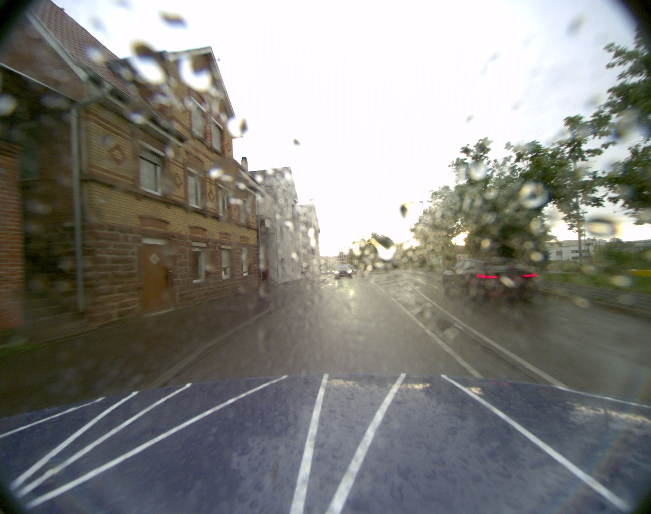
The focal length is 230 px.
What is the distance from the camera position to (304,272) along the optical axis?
25.1m

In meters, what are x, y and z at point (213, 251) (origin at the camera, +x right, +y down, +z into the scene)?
(-4.78, -0.34, 9.67)

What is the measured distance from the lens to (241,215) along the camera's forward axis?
12.7 m

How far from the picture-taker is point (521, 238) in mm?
11707

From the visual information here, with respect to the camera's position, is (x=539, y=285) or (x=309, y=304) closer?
(x=539, y=285)

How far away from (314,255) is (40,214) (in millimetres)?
24882

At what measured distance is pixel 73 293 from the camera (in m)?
5.13

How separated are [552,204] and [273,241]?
620 inches

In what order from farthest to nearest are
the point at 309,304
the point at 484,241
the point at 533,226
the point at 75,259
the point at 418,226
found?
the point at 418,226 > the point at 484,241 > the point at 533,226 > the point at 309,304 > the point at 75,259

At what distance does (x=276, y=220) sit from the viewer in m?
17.3

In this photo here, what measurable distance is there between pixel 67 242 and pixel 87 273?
2.93ft

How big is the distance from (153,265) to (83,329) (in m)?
2.29

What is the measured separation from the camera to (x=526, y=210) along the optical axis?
467 inches

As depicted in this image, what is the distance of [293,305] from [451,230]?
2430cm

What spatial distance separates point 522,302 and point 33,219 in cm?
1250

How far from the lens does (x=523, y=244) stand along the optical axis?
11.7m

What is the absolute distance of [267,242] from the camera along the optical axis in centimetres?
1723

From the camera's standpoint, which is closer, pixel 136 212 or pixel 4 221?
pixel 4 221

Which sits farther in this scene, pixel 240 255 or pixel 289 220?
pixel 289 220

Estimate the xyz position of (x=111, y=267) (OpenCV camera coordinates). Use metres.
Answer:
(-5.34, 0.21, 5.66)

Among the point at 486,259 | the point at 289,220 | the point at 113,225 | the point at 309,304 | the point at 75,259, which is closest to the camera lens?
the point at 75,259

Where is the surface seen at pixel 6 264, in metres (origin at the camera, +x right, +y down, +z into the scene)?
(-5.61, 0.08, 4.00)

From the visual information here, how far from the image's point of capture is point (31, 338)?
4551mm
